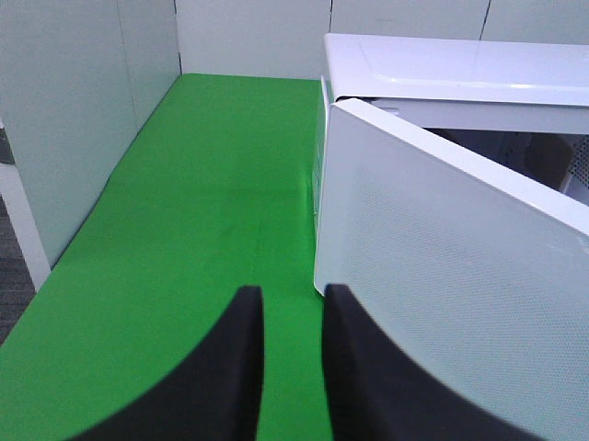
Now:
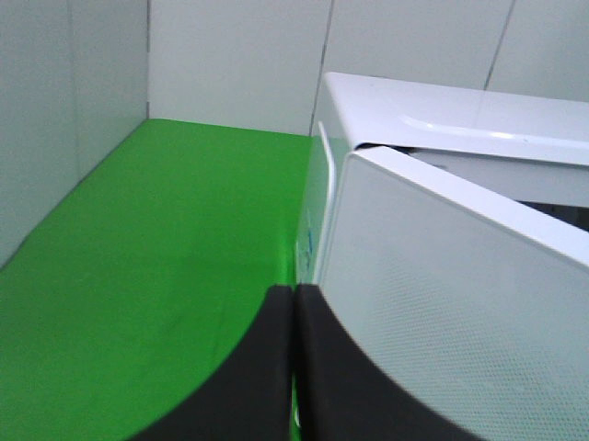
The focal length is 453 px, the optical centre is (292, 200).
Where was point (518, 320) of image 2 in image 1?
[422, 194]
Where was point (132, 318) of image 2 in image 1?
[196, 228]
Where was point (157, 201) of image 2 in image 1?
[201, 144]
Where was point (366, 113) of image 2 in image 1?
[350, 73]
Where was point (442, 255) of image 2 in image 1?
[386, 163]
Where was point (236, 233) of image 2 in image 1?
[266, 166]
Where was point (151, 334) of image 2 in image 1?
[211, 238]
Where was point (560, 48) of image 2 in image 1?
out of view
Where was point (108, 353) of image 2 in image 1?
[184, 250]
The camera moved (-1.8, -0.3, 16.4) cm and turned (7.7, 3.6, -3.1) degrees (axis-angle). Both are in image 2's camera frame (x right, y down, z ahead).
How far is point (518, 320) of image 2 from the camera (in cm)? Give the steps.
In image 1: (422, 194)
Lens distortion: small
Corrected for the turn = (422, 194) rotated by (-7.7, -3.6, 3.1) degrees = (391, 261)
Disparity in x = 391 - 518 = -127 px
Pixels from centre = 391 - 292 = 99 px
Depth = (focal length * move right - pixels from centre * move ahead) / disparity = (453 * (-1.8) - 99 * 16.4) / (-127) = (-815.4 - 1623.6) / (-127) = -2439 / (-127) = 19.2 cm
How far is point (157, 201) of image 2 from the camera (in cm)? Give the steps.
In image 1: (201, 144)
Lens distortion: small
Corrected for the turn = (201, 144) rotated by (-7.7, -3.6, 3.1) degrees = (173, 199)
Disparity in x = 173 - 157 = 16 px
Pixels from centre = 173 - 292 = -119 px
Depth = (focal length * move right - pixels from centre * move ahead) / disparity = (453 * (-1.8) - (-119) * 16.4) / 16 = (-815.4 - (-1951.6)) / 16 = 1136.2 / 16 = 71.0 cm
